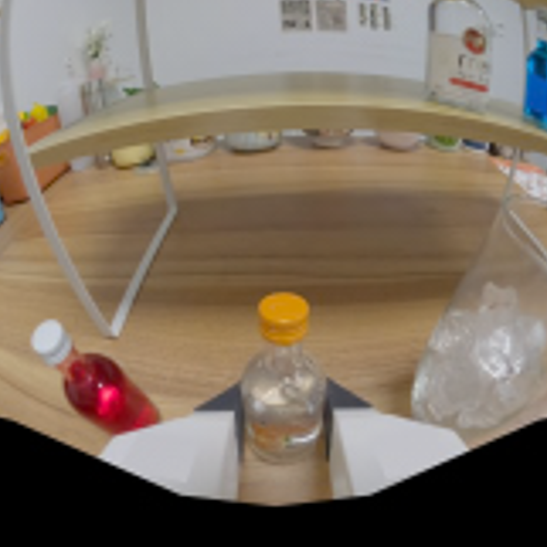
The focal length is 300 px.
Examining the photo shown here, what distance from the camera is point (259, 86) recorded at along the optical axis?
5.99 inches

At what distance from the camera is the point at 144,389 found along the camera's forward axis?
18.2cm

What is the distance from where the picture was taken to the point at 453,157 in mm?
480

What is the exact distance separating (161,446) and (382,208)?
34.0 cm

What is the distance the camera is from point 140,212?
14.39 inches

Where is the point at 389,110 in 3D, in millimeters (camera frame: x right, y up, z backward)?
(47, 64, -99)

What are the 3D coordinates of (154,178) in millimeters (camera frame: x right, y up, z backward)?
(-201, 156, -453)

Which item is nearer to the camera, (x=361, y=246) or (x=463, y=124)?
(x=463, y=124)

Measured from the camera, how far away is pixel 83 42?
781 mm

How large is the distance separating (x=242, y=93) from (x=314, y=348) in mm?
169

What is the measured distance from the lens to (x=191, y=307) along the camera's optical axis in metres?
0.24

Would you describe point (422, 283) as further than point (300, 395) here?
Yes

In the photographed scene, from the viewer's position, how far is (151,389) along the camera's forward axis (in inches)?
7.19

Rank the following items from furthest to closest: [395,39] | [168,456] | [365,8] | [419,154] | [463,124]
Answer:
[395,39] > [365,8] > [419,154] > [463,124] > [168,456]

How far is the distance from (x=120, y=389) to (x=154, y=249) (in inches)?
7.61

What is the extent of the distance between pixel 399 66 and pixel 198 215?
6.119ft

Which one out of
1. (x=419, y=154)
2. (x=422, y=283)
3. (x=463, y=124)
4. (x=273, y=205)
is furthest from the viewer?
(x=419, y=154)

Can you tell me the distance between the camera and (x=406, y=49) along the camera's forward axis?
4.377ft

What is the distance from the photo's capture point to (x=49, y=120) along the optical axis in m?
0.43

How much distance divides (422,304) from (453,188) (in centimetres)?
26.3

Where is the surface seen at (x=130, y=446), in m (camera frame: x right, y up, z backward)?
(-0.041, -0.052, -0.068)

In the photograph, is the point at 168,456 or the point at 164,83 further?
the point at 164,83

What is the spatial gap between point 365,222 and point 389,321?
0.14 meters
